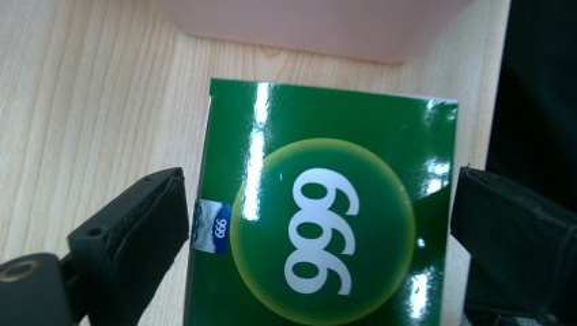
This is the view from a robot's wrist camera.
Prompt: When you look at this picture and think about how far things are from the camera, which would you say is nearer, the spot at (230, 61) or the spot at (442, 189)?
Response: The spot at (442, 189) is nearer.

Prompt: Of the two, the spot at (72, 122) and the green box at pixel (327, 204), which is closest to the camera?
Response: The closer one is the green box at pixel (327, 204).

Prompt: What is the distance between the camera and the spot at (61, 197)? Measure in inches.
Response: Its depth is about 6.7 inches.

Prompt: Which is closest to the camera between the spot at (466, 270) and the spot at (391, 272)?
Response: Closer: the spot at (391, 272)

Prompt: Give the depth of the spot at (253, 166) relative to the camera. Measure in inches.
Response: Roughly 3.5 inches from the viewpoint.

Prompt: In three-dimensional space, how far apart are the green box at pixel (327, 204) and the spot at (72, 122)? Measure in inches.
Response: Just about 6.5 inches.

